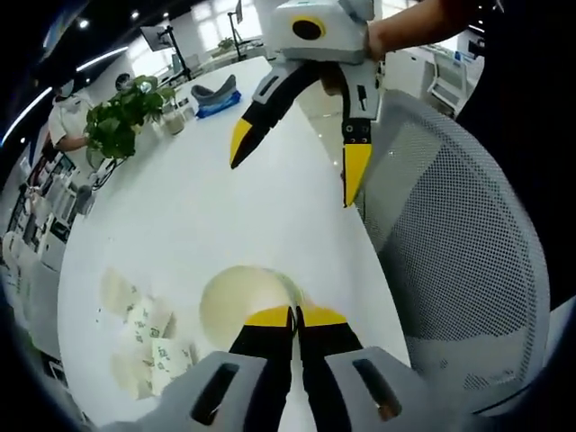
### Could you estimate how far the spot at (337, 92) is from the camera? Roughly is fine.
About 18 centimeters

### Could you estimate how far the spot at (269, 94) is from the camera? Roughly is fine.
About 16 centimeters

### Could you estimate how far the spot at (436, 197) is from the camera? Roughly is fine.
About 19 centimeters

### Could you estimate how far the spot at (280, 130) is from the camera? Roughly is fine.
About 43 centimeters

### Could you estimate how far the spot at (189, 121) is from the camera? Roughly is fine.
About 59 centimeters

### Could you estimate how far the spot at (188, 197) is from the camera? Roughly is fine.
About 36 centimeters

